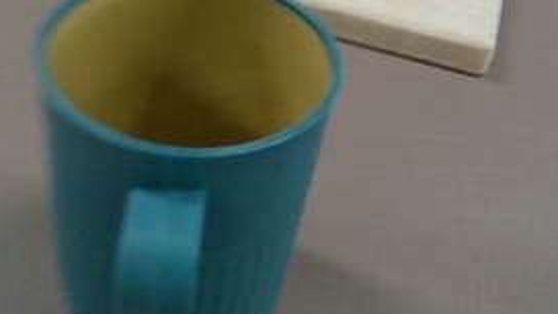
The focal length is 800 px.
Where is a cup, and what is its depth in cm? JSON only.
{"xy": [191, 81], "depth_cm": 27.0}
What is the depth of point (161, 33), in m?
0.259
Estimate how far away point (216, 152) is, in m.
0.194
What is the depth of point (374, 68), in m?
0.378
